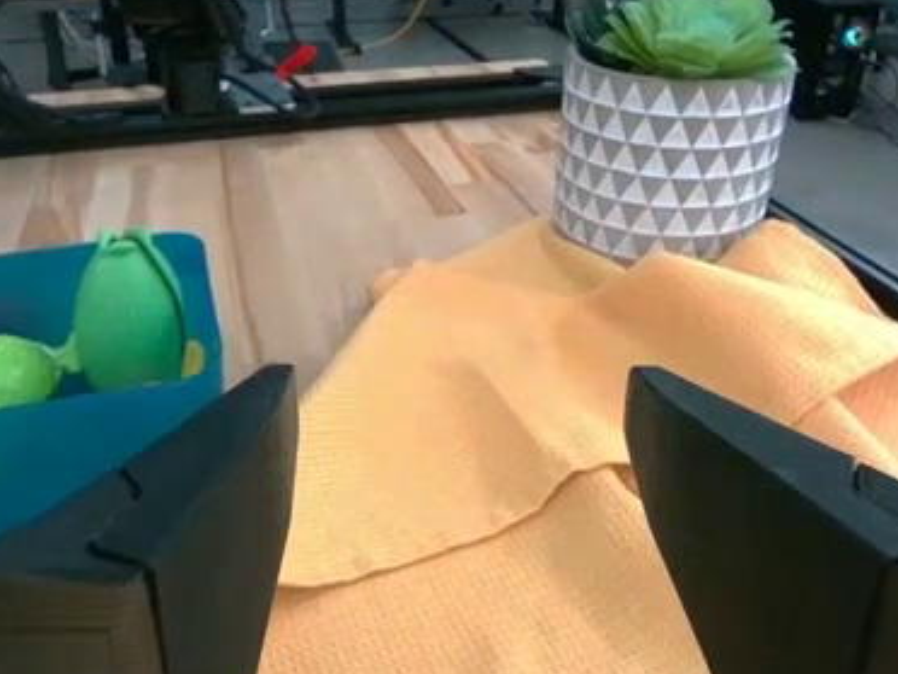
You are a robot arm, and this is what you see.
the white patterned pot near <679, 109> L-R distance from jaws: right by 13.2 centimetres
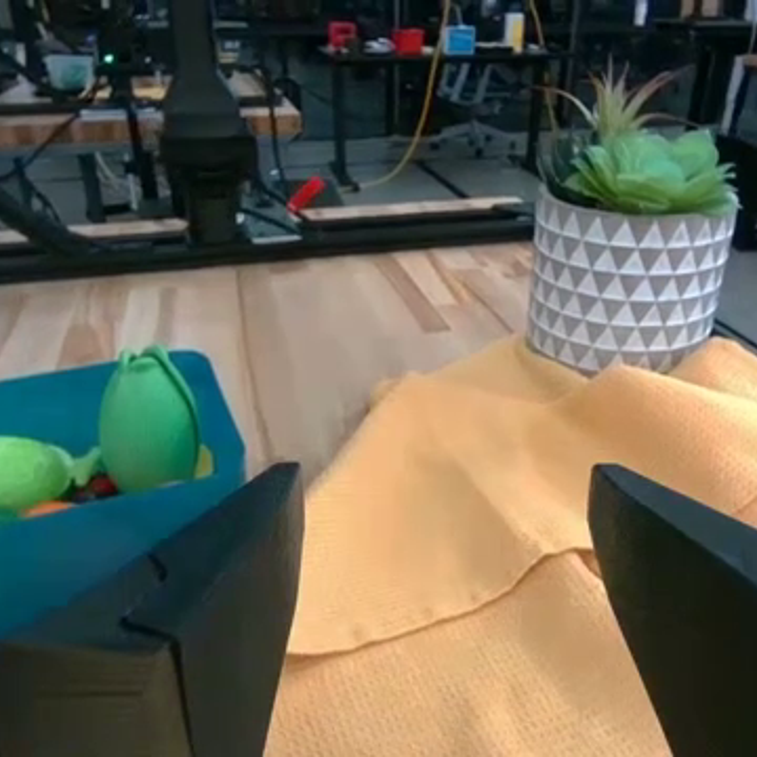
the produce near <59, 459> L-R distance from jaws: left by 17.7 centimetres
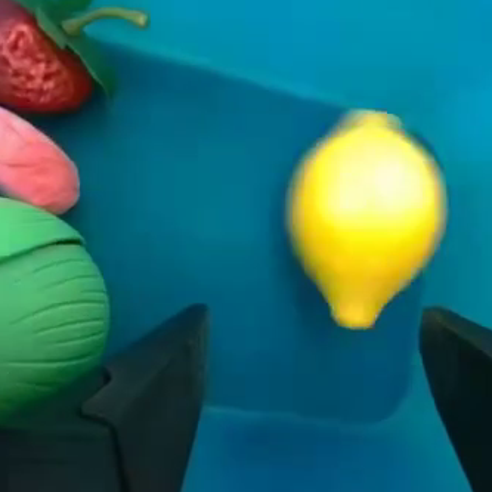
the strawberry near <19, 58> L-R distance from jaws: left by 7.4 centimetres
